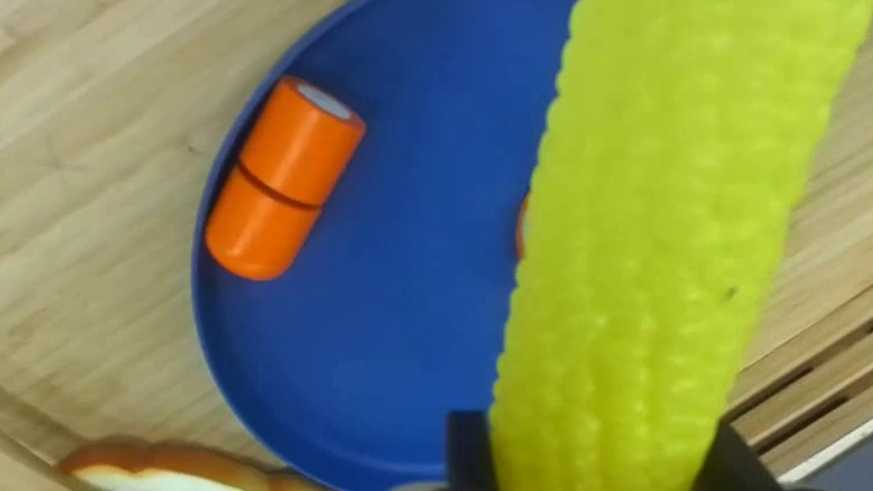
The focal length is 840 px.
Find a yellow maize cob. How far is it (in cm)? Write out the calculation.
Location: (669, 209)
Endpoints: (527, 197), (770, 290)
Apparent size = √((770 - 527)² + (290 - 197)²) = 260 px
True size ≈ 4.1 cm
Distance from the camera = focal length × true size / apparent size = 840 × 4.1 / 260 = 13.2 cm
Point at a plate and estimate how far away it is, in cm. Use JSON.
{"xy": [415, 337], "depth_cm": 38.1}
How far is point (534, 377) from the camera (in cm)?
14.2
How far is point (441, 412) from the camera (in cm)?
41.3
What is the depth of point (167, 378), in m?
0.34
